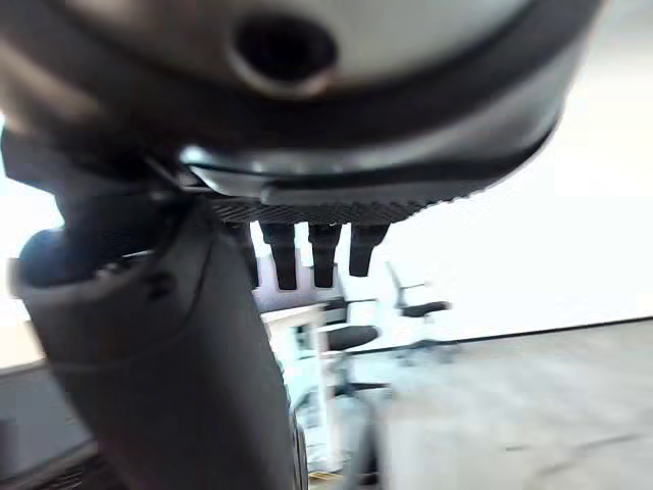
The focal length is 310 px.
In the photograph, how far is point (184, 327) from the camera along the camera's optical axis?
0.061 meters

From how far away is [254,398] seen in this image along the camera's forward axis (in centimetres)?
7.5

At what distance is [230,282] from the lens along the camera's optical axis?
69mm

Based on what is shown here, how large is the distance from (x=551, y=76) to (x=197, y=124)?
55 mm

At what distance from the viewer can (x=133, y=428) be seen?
0.063 metres

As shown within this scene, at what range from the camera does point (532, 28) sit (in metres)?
0.042

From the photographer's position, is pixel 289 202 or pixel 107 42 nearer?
pixel 107 42

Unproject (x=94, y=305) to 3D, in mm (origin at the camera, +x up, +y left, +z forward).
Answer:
(-8, 40, 53)

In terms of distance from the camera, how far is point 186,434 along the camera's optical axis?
6.8 centimetres

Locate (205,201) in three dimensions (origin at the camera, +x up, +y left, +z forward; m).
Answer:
(0.011, 0.025, 0.063)

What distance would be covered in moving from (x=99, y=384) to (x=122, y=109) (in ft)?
0.162

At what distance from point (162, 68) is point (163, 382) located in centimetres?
5.6

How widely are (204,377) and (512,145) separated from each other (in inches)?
3.03

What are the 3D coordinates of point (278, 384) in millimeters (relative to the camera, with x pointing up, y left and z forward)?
(-35, 13, 85)

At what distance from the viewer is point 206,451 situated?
7.2cm

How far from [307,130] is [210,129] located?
16 mm

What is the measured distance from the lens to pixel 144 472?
69 mm

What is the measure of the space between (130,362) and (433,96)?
0.071m

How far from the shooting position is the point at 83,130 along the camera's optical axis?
4.8cm

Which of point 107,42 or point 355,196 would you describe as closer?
point 107,42
